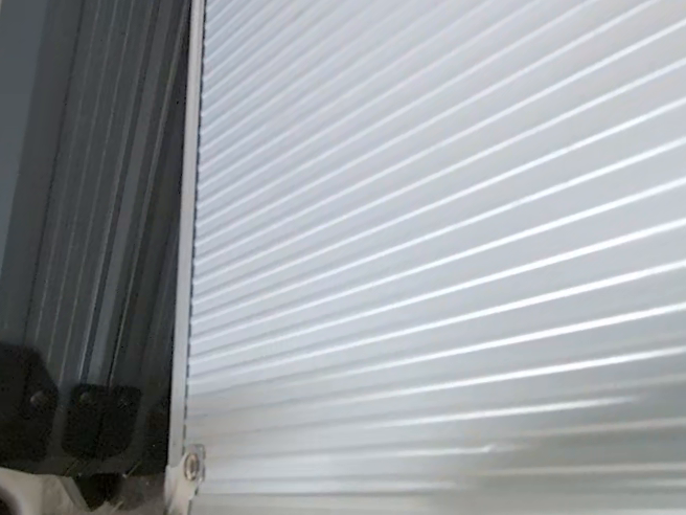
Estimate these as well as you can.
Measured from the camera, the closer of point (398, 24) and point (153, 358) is point (398, 24).
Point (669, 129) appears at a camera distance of 9.0 cm.
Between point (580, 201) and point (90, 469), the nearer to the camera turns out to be point (580, 201).
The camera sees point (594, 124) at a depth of 10.0 cm.
